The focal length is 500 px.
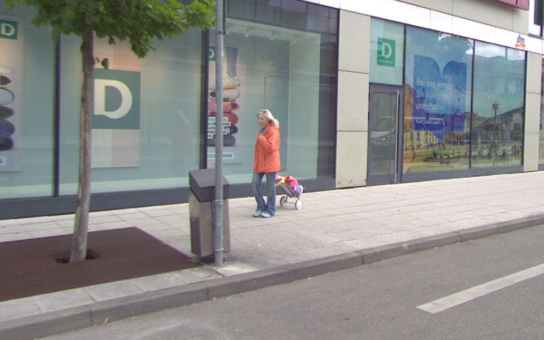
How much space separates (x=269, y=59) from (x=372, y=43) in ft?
7.55

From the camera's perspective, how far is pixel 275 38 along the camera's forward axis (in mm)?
10882

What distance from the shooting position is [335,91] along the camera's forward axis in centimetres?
1039

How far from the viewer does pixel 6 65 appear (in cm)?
716

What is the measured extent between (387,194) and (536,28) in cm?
971

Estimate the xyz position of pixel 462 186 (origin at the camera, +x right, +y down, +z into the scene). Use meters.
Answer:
(4.38, 0.36, 11.26)

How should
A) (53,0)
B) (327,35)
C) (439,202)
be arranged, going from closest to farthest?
(53,0) < (439,202) < (327,35)

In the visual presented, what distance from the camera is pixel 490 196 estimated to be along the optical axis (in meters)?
10.1

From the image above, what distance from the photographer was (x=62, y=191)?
7951 mm

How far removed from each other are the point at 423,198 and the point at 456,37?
209 inches

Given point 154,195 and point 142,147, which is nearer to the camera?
point 154,195

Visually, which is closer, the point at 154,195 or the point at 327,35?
the point at 154,195

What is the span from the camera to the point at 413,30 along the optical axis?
1163 cm

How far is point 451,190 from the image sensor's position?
10485 mm

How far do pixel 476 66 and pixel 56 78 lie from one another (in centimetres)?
1031

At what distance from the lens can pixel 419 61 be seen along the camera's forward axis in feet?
39.0

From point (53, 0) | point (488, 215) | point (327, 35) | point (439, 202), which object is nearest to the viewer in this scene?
point (53, 0)

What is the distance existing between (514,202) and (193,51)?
684cm

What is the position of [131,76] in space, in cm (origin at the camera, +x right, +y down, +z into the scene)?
(-250, -161, 918)

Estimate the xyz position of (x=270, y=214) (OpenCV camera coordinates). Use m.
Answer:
(0.00, 0.64, 7.65)

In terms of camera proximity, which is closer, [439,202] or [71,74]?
[71,74]

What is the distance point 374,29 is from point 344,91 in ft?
5.59

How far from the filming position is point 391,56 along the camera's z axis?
11.3 meters
